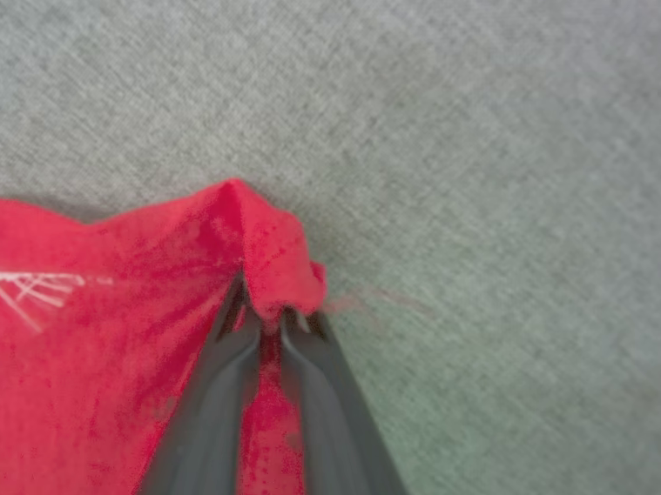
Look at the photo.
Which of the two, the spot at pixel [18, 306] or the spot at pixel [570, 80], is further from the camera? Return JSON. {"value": "spot at pixel [570, 80]"}
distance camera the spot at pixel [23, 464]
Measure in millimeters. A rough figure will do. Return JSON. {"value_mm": 84}
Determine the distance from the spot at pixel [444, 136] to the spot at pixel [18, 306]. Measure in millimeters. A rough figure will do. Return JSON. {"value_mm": 97}
